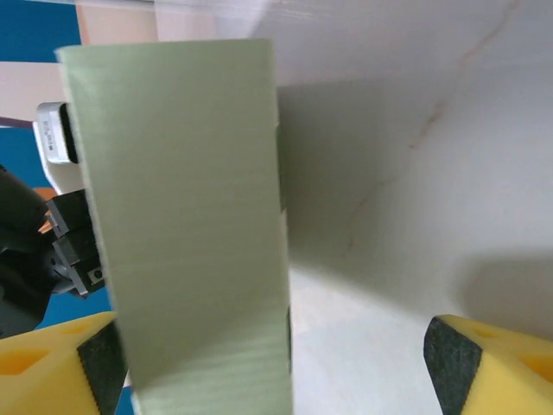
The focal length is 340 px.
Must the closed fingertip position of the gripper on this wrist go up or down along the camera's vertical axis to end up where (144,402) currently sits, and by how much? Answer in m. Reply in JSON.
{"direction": "down", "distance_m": 0.017}

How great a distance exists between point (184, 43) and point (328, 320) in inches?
5.56

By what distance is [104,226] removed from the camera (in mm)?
77

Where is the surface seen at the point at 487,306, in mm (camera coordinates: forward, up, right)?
(89, -26, 56)

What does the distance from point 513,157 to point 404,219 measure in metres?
0.040

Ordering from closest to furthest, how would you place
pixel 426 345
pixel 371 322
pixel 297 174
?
pixel 426 345
pixel 371 322
pixel 297 174

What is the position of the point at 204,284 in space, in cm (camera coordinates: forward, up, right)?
(8.2, -1.9, -1.7)

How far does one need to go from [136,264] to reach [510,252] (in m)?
0.090

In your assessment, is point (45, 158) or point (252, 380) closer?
point (252, 380)

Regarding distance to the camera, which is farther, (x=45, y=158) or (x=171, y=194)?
(x=45, y=158)

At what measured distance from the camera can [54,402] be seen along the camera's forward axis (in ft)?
0.208

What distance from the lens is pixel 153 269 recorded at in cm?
8.0

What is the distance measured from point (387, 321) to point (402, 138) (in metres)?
0.068

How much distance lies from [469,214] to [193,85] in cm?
7.7

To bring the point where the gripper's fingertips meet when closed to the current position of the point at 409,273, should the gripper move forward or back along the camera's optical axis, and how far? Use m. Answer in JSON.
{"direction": "forward", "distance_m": 0.020}

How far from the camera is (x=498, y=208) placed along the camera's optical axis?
0.083 m

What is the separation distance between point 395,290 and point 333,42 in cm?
9.9

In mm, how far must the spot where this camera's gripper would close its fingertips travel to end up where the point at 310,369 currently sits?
120

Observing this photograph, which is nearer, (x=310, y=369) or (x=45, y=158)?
(x=310, y=369)

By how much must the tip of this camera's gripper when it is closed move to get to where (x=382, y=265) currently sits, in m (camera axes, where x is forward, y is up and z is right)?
(0.032, 0.012, 0.039)

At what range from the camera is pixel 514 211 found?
0.261 ft

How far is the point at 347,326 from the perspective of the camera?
153 millimetres

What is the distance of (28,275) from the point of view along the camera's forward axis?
28.0 centimetres

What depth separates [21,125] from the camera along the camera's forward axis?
0.585m

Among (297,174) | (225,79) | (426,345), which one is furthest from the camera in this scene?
(297,174)

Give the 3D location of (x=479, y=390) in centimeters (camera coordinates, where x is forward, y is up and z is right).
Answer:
(7.1, -3.8, 4.3)

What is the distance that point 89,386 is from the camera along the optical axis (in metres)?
0.074
